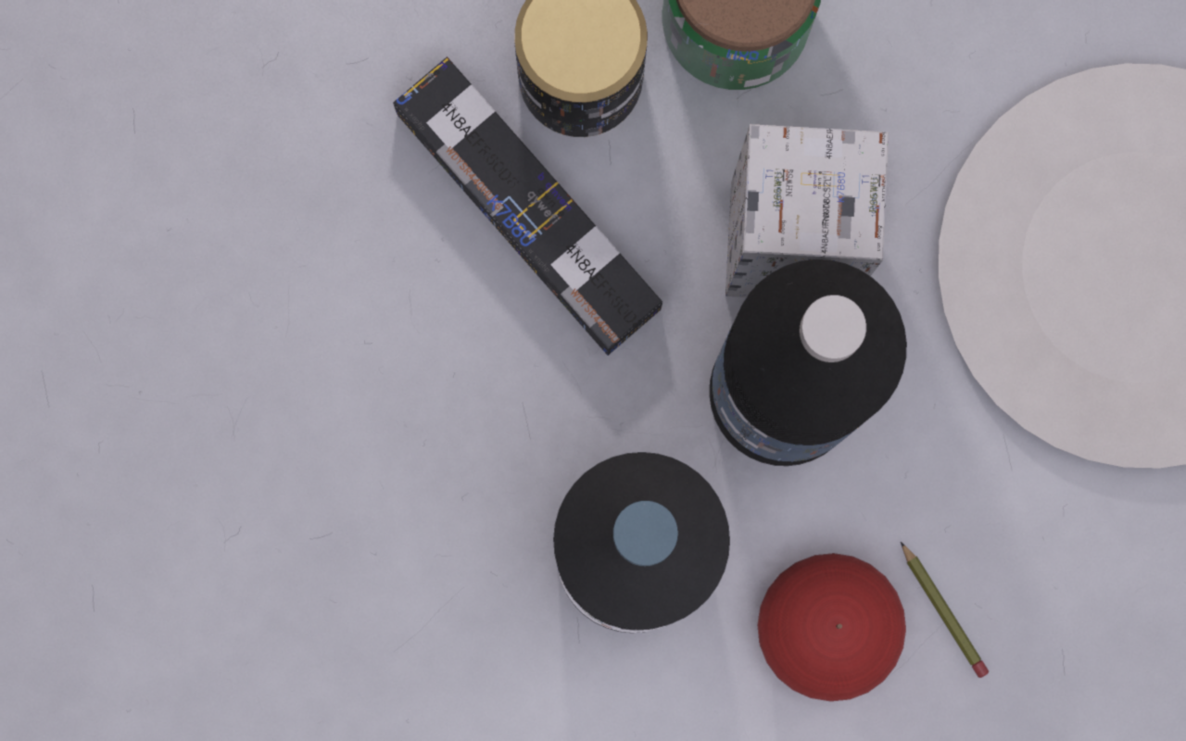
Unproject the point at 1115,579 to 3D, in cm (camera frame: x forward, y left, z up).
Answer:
(155.9, -30.5, -12.2)

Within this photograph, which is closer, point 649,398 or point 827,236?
point 827,236

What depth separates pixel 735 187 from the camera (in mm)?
1529

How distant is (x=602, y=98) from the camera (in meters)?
1.481

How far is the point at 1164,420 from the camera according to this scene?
5.112 ft

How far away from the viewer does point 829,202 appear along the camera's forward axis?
140.5cm

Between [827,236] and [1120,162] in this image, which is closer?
[827,236]

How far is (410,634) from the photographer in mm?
1554

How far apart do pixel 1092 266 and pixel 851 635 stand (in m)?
0.275

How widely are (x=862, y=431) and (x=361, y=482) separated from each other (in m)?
0.295

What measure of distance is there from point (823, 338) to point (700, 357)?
0.315 meters

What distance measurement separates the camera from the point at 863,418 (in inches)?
52.43

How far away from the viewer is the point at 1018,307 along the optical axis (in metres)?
1.569

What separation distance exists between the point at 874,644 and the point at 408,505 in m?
0.285

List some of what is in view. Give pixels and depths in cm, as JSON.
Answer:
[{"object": "can", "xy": [580, 62], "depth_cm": 147.8}]

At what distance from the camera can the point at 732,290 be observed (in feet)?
5.080

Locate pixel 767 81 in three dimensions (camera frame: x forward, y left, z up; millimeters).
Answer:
(1575, -103, 171)
